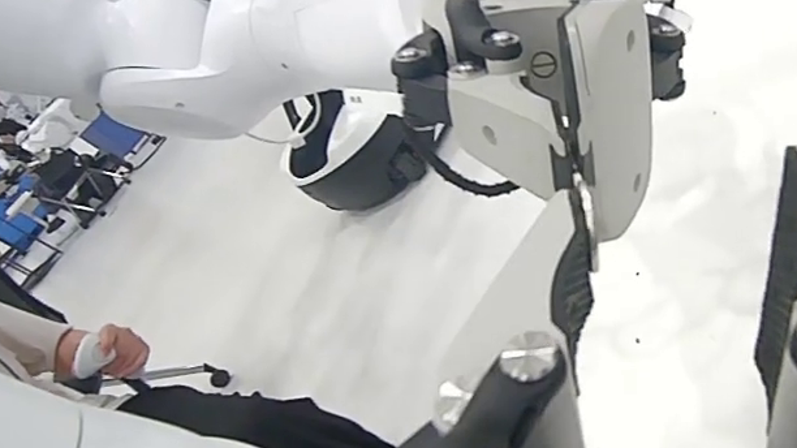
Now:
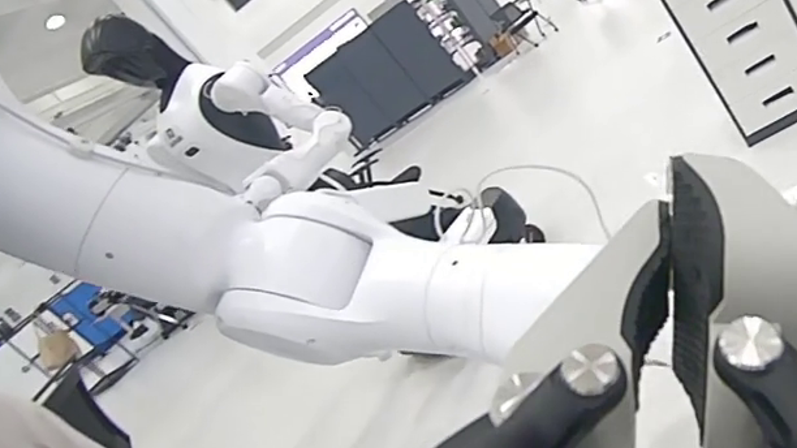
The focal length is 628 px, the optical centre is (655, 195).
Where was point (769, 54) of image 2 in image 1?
out of view
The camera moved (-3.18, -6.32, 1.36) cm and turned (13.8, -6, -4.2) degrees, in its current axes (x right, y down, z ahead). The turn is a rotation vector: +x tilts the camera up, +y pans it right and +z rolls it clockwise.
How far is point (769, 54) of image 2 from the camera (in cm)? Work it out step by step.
Same point in image 1: out of view, so can't triangulate
Depth by eye ≈ 220.0 cm
